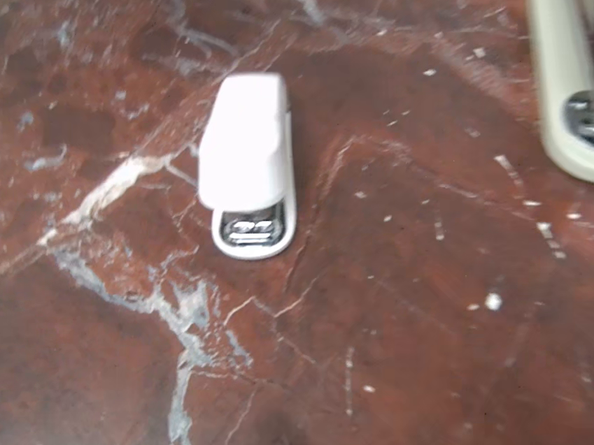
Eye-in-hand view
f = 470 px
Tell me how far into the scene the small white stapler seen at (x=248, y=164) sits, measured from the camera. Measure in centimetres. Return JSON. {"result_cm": 13.8}
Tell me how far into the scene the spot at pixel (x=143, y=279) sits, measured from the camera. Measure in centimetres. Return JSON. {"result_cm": 16.6}
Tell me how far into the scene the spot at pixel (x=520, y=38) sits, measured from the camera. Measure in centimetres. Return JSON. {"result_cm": 20.5}
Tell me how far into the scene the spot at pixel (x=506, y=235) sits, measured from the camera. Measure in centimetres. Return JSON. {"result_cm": 16.2}
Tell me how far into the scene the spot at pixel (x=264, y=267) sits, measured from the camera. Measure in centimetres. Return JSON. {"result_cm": 16.4}
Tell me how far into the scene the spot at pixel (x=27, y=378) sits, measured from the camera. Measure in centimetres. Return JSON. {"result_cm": 15.3}
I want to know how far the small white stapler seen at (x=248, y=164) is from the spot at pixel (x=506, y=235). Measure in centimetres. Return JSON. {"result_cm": 9.3}
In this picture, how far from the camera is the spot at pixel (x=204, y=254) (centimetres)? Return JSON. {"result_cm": 16.8}
